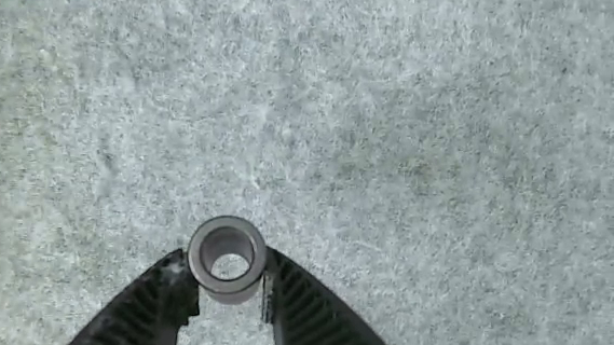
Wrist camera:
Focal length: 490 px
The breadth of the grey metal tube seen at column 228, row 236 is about 0.020 m.
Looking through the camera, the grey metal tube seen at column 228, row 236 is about 0.124 m away.
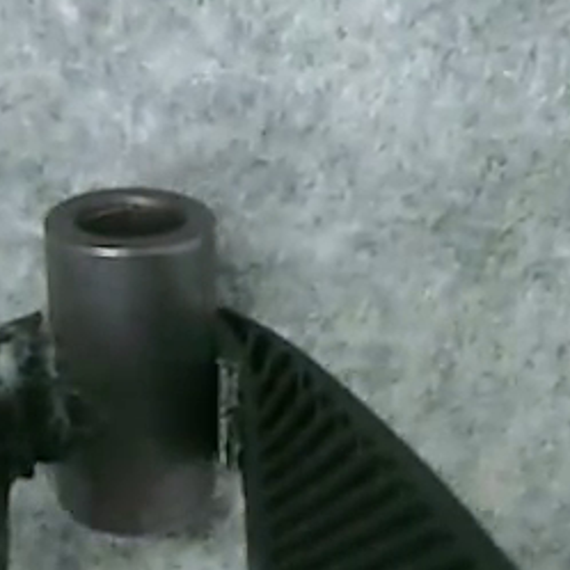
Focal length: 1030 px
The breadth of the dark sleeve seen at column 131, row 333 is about 0.018 m.
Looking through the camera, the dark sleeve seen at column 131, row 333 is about 0.108 m away.
